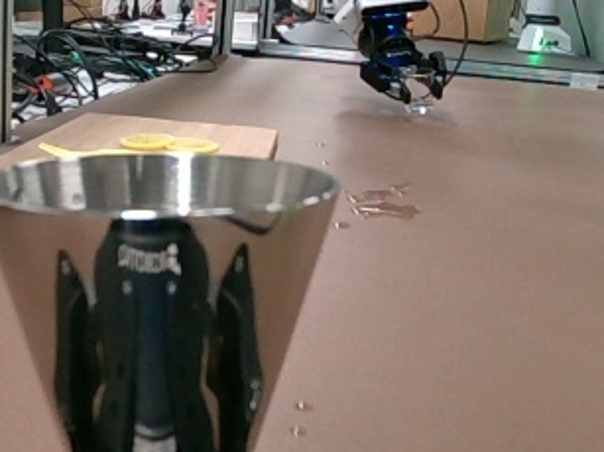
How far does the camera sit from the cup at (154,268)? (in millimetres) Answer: Estimated at 87 millimetres.
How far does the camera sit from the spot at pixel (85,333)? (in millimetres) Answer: Estimated at 91 millimetres.
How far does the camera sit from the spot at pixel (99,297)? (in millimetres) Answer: Estimated at 88 millimetres.
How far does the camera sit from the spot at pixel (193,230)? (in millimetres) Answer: Estimated at 87 millimetres.
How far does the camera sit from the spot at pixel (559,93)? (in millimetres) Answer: Estimated at 1720 millimetres.
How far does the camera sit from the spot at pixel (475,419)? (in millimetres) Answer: Estimated at 366 millimetres.
